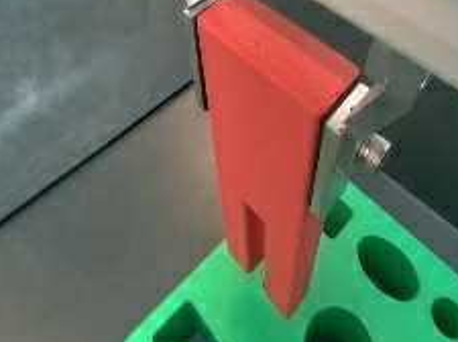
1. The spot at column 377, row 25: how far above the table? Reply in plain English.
Measured up from the table, the spot at column 377, row 25 is at 10.0 in.
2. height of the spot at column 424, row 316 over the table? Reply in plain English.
Relative to the table, the height of the spot at column 424, row 316 is 2.0 in.
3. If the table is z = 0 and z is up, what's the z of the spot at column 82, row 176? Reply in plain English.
Measured up from the table, the spot at column 82, row 176 is at 0.0 in.
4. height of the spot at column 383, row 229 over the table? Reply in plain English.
Measured up from the table, the spot at column 383, row 229 is at 2.0 in.
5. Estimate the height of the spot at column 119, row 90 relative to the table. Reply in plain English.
Measured up from the table, the spot at column 119, row 90 is at 1.2 in.
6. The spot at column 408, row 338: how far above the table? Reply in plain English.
The spot at column 408, row 338 is 2.0 in above the table.
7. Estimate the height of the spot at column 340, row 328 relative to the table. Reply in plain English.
The spot at column 340, row 328 is 0.9 in above the table.
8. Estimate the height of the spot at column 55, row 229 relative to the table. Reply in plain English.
Relative to the table, the height of the spot at column 55, row 229 is 0.0 in.
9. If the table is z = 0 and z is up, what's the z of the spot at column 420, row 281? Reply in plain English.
Measured up from the table, the spot at column 420, row 281 is at 2.0 in.
